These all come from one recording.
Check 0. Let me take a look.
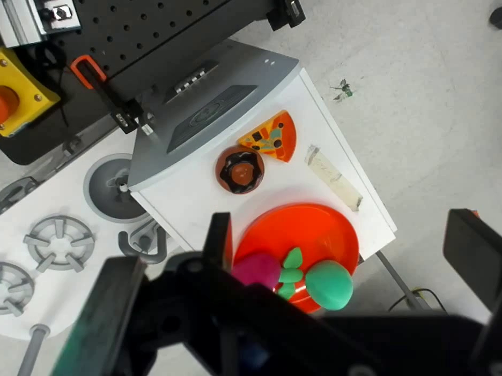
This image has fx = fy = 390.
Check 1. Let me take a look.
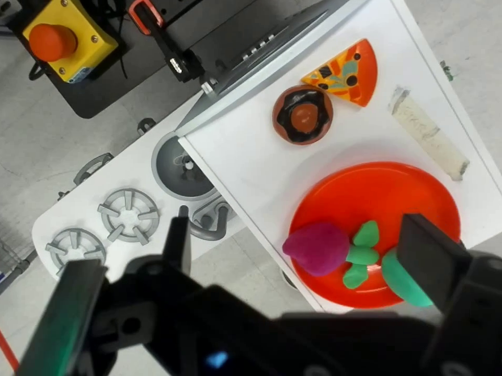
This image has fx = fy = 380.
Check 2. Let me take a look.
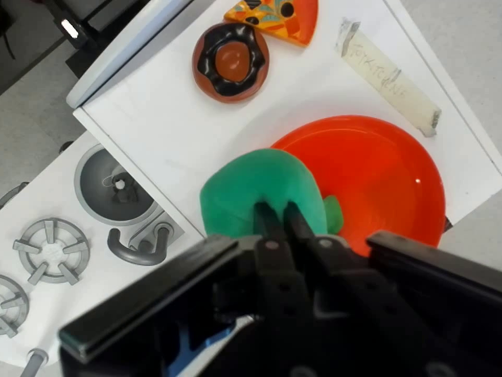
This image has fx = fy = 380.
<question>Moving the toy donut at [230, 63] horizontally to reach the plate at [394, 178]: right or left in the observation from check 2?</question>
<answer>right</answer>
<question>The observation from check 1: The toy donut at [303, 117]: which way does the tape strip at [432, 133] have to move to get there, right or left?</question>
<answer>left</answer>
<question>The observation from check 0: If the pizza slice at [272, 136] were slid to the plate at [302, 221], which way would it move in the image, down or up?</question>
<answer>down</answer>
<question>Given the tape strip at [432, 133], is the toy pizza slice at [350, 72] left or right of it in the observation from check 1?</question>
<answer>left</answer>
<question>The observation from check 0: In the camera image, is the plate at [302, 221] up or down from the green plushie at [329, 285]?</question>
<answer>up</answer>
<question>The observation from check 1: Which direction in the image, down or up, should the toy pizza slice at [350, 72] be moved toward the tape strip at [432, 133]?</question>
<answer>down</answer>
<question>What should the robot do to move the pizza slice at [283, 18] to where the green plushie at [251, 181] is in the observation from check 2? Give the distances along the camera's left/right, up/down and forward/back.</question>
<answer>left: 1.4 inches, down: 4.9 inches and back: 4.5 inches</answer>
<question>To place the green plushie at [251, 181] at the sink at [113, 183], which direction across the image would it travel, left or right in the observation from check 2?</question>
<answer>left</answer>
